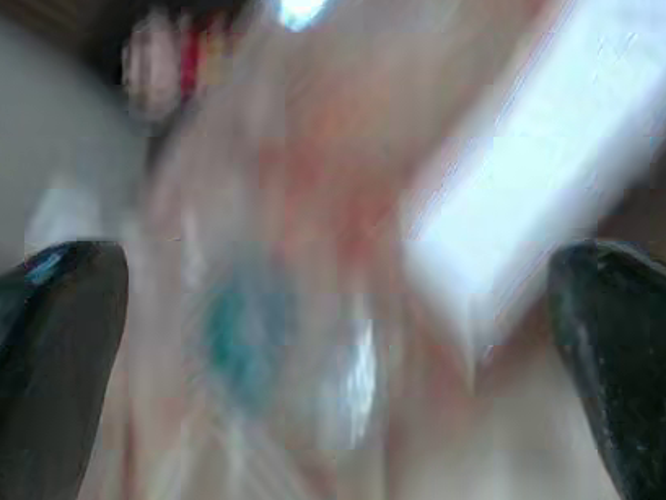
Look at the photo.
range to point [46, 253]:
8.5 centimeters.
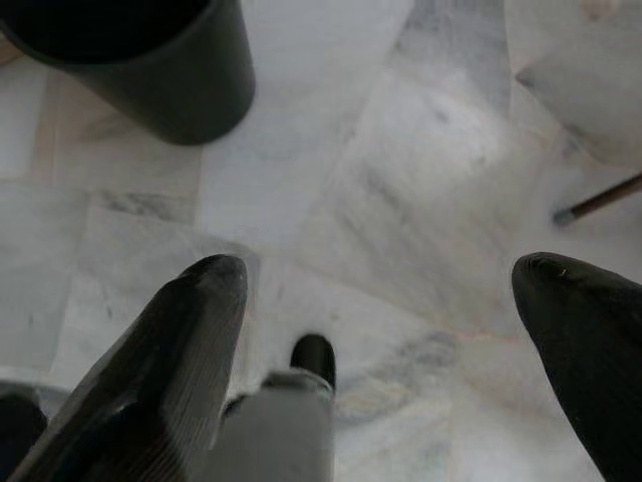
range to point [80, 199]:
73.4 centimeters.
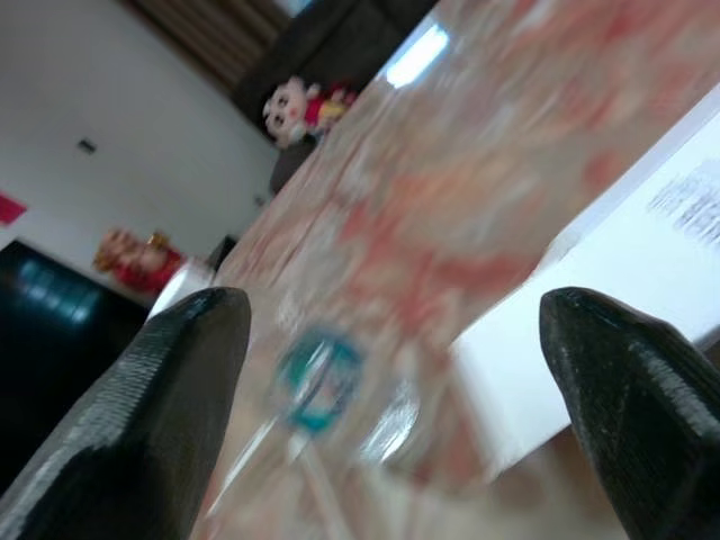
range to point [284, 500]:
29.0 centimeters.
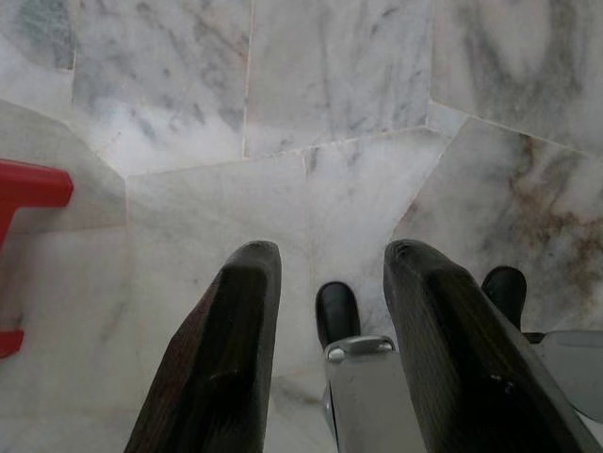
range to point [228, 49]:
67.8 centimeters.
